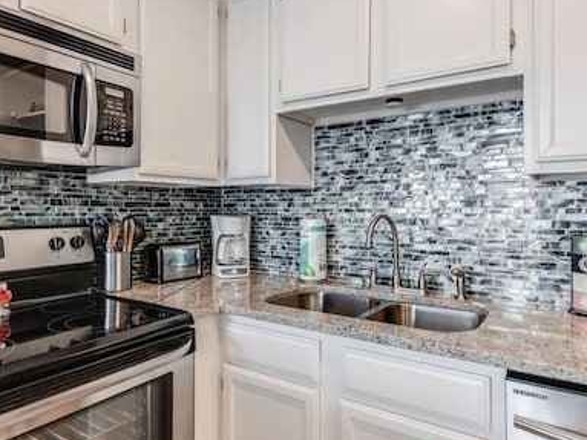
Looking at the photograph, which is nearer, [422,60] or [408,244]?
[422,60]

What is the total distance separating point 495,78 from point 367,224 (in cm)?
81

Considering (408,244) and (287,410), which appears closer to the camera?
(287,410)

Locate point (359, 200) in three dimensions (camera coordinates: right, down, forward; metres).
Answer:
(0.30, -0.09, 1.97)

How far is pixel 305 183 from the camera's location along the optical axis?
81.4 inches

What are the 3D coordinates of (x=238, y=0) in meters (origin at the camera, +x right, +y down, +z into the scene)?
(-0.25, -0.99, 1.97)

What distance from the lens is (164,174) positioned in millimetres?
1762

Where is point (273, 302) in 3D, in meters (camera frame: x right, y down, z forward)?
(-0.08, 0.32, 1.69)

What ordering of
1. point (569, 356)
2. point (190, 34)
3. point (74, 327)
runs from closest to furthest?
point (569, 356) < point (74, 327) < point (190, 34)

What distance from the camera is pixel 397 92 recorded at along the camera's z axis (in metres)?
1.54

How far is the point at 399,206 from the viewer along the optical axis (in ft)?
6.08

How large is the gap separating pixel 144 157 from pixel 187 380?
85cm

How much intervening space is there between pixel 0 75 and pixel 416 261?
1.58 m

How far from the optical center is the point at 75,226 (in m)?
1.76

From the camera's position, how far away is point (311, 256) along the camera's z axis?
1.98m

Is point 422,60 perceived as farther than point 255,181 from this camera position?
No

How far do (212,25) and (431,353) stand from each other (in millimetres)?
1654

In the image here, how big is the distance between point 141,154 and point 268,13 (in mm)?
818

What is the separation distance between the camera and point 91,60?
1521 millimetres

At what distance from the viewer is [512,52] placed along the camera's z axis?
4.35 feet

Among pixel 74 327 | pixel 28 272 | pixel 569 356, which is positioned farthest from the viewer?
pixel 28 272

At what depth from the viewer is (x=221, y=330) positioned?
160 centimetres

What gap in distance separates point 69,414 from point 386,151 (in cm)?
148
